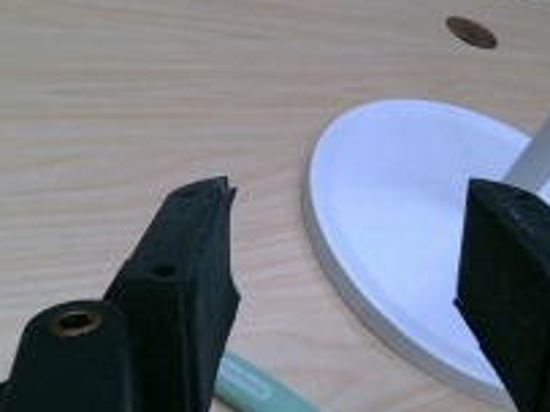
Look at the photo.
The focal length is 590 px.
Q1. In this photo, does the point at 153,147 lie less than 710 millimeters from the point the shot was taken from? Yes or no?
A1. Yes.

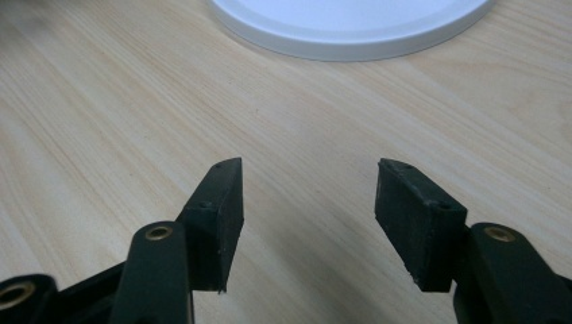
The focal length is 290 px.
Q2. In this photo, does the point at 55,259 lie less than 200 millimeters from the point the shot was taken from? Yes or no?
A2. Yes.

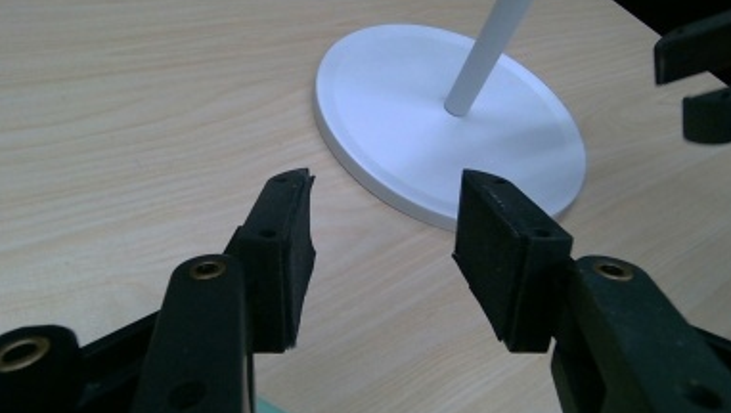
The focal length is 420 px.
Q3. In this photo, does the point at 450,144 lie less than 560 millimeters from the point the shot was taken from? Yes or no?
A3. Yes.

